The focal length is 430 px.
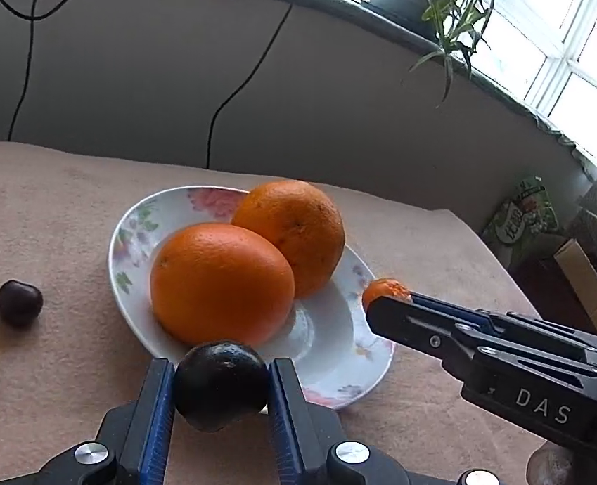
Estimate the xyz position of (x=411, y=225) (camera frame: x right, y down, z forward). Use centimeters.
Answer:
(12.9, -2.0, 48.5)

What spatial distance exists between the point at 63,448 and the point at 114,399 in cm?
3.7

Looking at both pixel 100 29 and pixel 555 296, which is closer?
pixel 100 29

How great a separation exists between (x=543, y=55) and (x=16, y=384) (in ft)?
7.484

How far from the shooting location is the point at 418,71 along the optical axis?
0.581 meters

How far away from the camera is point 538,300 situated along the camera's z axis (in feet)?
2.753

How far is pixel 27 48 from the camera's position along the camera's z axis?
0.346 metres

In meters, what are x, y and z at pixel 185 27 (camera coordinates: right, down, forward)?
(-0.112, -0.234, 0.413)

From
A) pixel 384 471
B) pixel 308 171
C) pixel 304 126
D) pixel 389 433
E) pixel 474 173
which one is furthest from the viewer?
pixel 474 173

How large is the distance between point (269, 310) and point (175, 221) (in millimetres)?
103

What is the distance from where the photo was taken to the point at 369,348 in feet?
0.825

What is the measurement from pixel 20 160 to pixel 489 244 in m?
0.914

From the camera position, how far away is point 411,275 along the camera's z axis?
1.302 ft

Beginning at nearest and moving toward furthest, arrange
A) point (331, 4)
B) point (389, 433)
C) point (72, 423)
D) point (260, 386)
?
point (260, 386)
point (72, 423)
point (389, 433)
point (331, 4)

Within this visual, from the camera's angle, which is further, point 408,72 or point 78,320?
point 408,72

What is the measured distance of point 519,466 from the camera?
25.4 centimetres

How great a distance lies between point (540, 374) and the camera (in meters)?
0.121

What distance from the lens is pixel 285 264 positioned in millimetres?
221

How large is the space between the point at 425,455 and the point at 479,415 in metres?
0.073

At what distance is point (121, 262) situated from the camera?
8.35 inches

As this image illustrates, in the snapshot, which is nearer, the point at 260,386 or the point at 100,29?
the point at 260,386

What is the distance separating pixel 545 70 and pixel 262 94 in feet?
6.301

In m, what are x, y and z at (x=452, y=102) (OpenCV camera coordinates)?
(0.256, -0.224, 0.648)
